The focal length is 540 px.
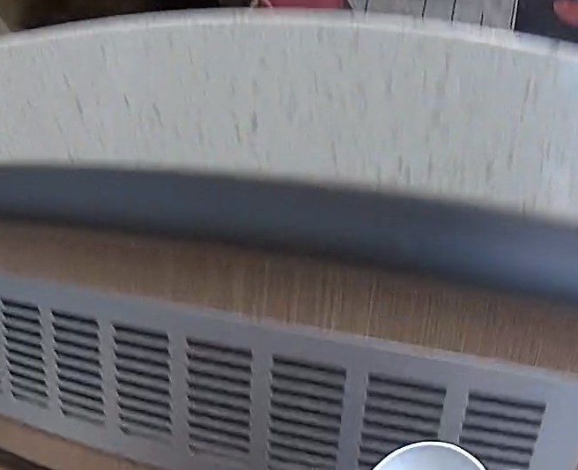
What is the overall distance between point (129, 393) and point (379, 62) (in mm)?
169

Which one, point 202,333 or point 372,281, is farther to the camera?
point 202,333

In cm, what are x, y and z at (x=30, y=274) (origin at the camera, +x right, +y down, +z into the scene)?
(-12.3, 1.3, 23.6)

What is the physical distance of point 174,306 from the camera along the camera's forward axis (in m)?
0.21

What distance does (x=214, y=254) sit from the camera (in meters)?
0.20

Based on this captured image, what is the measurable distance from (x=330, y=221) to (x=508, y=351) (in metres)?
0.08

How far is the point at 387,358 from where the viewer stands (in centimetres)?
18.7

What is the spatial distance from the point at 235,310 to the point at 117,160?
0.07m

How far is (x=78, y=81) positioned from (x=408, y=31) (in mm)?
117

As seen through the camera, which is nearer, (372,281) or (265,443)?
(372,281)

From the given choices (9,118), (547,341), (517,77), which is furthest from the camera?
(9,118)

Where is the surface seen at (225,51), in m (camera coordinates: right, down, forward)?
(-0.022, -0.059, 0.168)

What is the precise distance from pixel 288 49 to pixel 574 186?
0.09 m

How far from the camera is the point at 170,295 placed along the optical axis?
0.21m

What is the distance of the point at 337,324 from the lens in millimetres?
192

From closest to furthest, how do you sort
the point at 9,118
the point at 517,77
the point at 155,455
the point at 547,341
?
the point at 517,77 < the point at 547,341 < the point at 9,118 < the point at 155,455

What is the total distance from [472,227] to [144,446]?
169 millimetres

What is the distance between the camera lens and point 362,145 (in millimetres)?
158

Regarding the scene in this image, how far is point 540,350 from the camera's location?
0.557ft

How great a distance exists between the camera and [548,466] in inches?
6.79

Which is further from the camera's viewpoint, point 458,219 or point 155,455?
point 155,455

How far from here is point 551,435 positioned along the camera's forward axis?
0.17 m

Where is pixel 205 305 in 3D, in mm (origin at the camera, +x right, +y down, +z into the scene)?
(-33, 26, 208)
